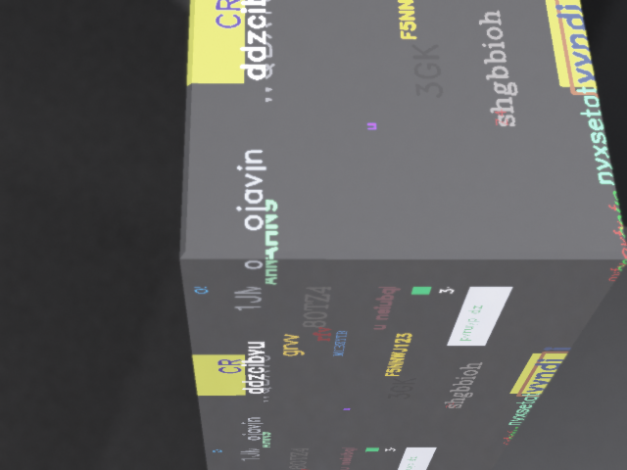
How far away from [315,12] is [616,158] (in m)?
0.30

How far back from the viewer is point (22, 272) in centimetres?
44.1

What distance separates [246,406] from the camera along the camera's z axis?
19.3 centimetres

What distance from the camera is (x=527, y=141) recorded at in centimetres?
15.4

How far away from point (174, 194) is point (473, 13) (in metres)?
0.31

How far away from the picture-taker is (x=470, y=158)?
0.15 metres

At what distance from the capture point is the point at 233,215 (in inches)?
5.71

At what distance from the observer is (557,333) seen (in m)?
0.17

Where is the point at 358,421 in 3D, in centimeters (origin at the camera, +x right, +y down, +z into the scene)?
(0.8, 3.5, 20.1)

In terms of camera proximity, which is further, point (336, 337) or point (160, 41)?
point (160, 41)

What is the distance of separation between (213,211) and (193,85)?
2.2cm

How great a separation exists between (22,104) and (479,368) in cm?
35.2

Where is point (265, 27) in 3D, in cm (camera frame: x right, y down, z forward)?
(-0.7, -3.1, 16.2)

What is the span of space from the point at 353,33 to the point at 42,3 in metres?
0.38

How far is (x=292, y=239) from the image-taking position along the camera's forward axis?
0.472 ft

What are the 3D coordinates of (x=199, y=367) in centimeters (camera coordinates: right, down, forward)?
(-1.9, 2.2, 17.6)

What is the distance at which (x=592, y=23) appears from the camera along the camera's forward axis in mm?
388

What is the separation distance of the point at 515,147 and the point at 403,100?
1.8cm

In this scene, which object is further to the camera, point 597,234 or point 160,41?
point 160,41

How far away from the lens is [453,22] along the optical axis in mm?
164
